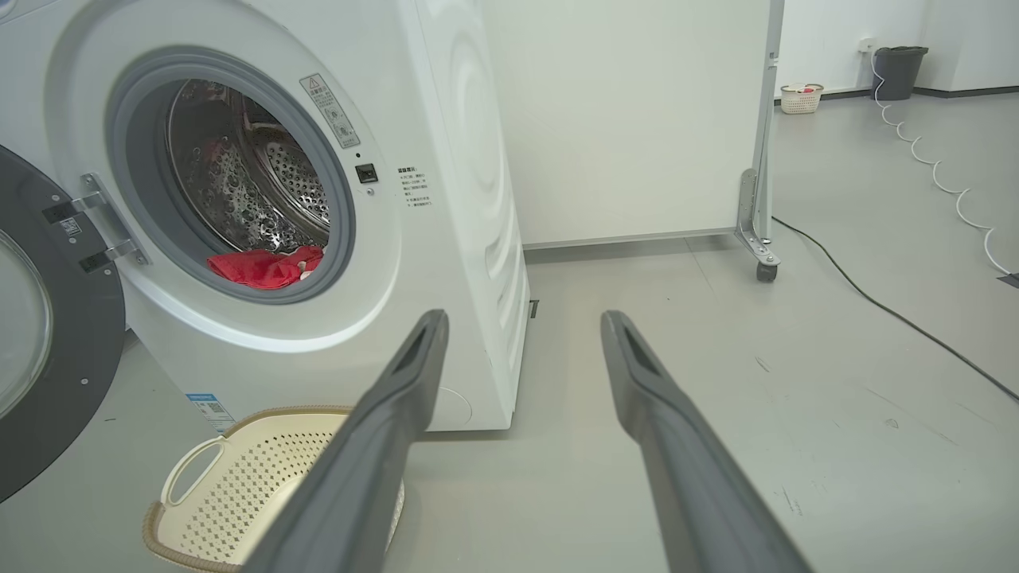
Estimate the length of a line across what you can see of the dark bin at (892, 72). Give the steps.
True size ≈ 21.2 cm
Endpoints: (875, 71), (917, 75)
Size in the image = sqrt((917 - 875)^2 + (75 - 71)^2) = 42 px
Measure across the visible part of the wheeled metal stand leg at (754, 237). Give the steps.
True size ≈ 24.9 cm
Endpoints: (740, 180), (766, 281)
Size in the image = sqrt((766 - 740)^2 + (281 - 180)^2) = 104 px
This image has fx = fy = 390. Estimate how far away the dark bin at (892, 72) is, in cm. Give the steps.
Distance from the camera = focal length * true size / size in the image = 390 * 21.2 / 42 = 196.9 cm
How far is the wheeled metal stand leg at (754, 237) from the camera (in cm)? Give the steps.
Distance from the camera = focal length * true size / size in the image = 390 * 24.9 / 104 = 93.4 cm
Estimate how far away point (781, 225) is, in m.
1.079
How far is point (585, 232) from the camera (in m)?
1.034
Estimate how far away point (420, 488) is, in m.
0.571
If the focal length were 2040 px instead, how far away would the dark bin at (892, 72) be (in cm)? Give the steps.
Distance from the camera = focal length * true size / size in the image = 2040 * 21.2 / 42 = 1029.7 cm
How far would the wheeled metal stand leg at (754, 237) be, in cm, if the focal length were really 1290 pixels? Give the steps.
Distance from the camera = focal length * true size / size in the image = 1290 * 24.9 / 104 = 308.9 cm
